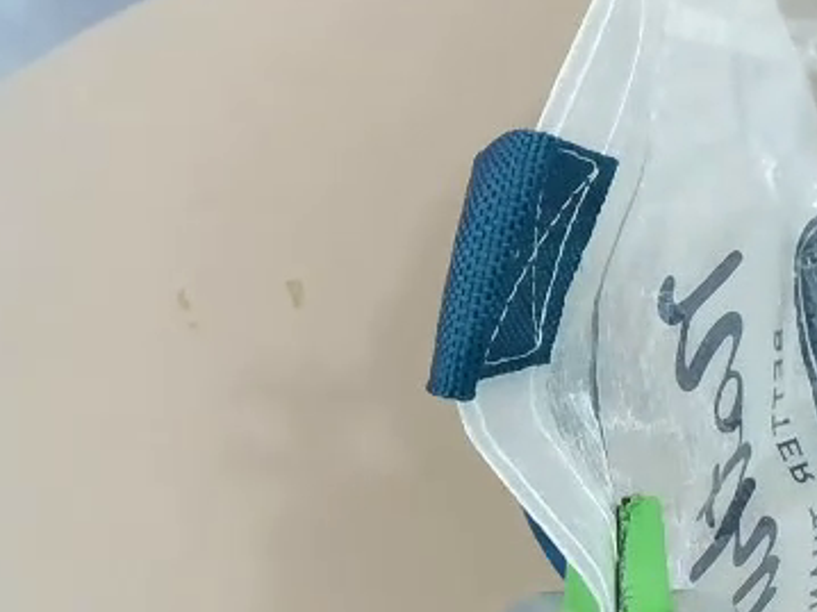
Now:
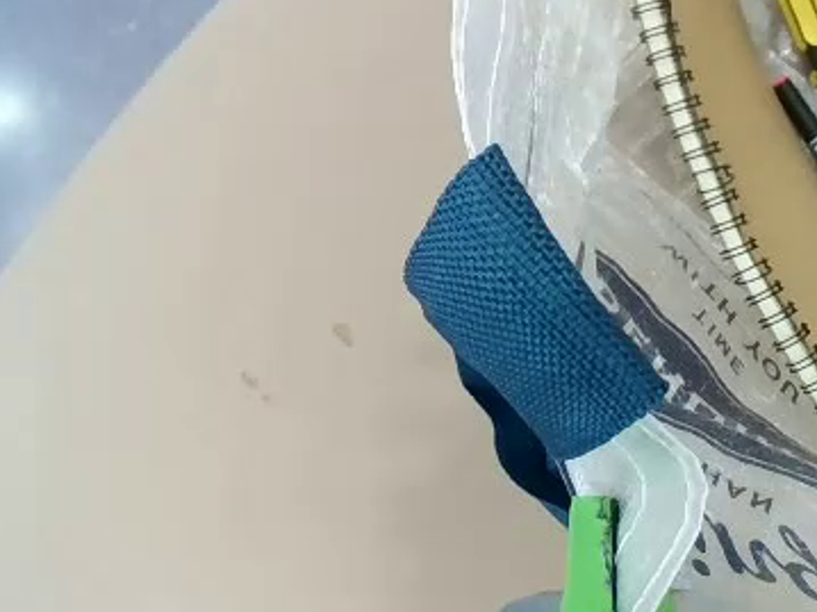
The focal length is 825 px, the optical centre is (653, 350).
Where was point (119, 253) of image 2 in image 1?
[106, 126]
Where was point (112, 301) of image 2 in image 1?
[79, 169]
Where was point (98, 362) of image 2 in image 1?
[41, 224]
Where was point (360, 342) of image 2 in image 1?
[311, 306]
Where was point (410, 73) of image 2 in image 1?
[456, 73]
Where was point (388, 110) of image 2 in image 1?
[422, 98]
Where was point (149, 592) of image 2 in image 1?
[1, 474]
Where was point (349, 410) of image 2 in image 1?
[275, 368]
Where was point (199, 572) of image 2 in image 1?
[61, 472]
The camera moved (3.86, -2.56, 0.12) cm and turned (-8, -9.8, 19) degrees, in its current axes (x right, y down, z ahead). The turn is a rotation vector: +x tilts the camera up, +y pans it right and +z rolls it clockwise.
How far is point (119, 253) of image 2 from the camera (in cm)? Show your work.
In image 1: (106, 126)
Lens distortion: too large to triangulate
Depth ≈ 38.5 cm
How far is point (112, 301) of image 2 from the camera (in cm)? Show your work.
In image 1: (79, 169)
Lens distortion: too large to triangulate
Depth ≈ 38.6 cm
